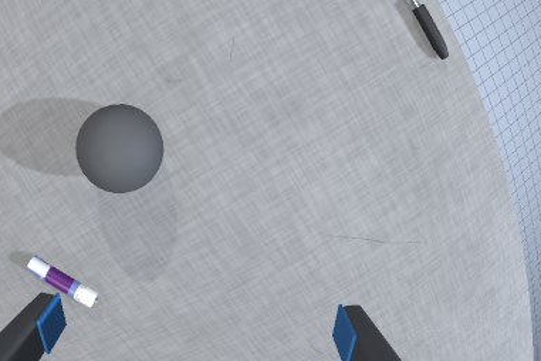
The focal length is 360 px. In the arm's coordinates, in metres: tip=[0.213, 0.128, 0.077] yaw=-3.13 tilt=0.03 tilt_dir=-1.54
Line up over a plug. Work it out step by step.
Plug: pixel (426, 22)
Where the gripper would land: (208, 218)
Offset right in the image ~ 0.110 m
Offset up in the image ~ 0.105 m
Image right, in the arm's axes = (cos(yaw), sin(yaw)) = (cos(-3.13), sin(-3.13)) = (-1.000, -0.012)
Image up, in the arm's axes = (-sin(yaw), cos(yaw)) = (0.012, -1.000)
Move = offset right * image right + offset up * image up = 0.110 * (-1.000, -0.012) + 0.105 * (0.012, -1.000) = (-0.109, -0.106) m
New position = tip + move = (0.213, 0.128) + (-0.109, -0.106) = (0.104, 0.022) m
Length of the move = sqrt((-0.109)**2 + (-0.106)**2) = 0.152 m
Lined up to begin with (within 0.02 m)? 0.152 >= 0.02, so no
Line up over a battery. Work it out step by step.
Battery: pixel (63, 282)
Where the gripper would land: (208, 218)
Offset right in the image ~ -0.082 m
Offset up in the image ~ -0.041 m
Image right, in the arm's axes = (cos(yaw), sin(yaw)) = (cos(-3.13), sin(-3.13)) = (-1.000, -0.012)
Image up, in the arm's axes = (-sin(yaw), cos(yaw)) = (0.012, -1.000)
Move = offset right * image right + offset up * image up = -0.082 * (-1.000, -0.012) + (-0.041) * (0.012, -1.000) = (0.082, 0.042) m
New position = tip + move = (0.213, 0.128) + (0.082, 0.042) = (0.295, 0.170) m
Length of the move = sqrt(0.082**2 + 0.042**2) = 0.092 m
Lined up to begin with (within 0.02 m)? 0.092 >= 0.02, so no
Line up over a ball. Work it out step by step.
Ball: pixel (119, 148)
Where the gripper would land: (208, 218)
Offset right in the image ~ -0.033 m
Offset up in the image ~ 0.043 m
Image right, in the arm's axes = (cos(yaw), sin(yaw)) = (cos(-3.13), sin(-3.13)) = (-1.000, -0.012)
Image up, in the arm's axes = (-sin(yaw), cos(yaw)) = (0.012, -1.000)
Move = offset right * image right + offset up * image up = -0.033 * (-1.000, -0.012) + 0.043 * (0.012, -1.000) = (0.034, -0.043) m
New position = tip + move = (0.213, 0.128) + (0.034, -0.043) = (0.247, 0.085) m
Length of the move = sqrt(0.034**2 + (-0.043)**2) = 0.055 m
Lined up to begin with (within 0.02 m)? 0.055 >= 0.02, so no
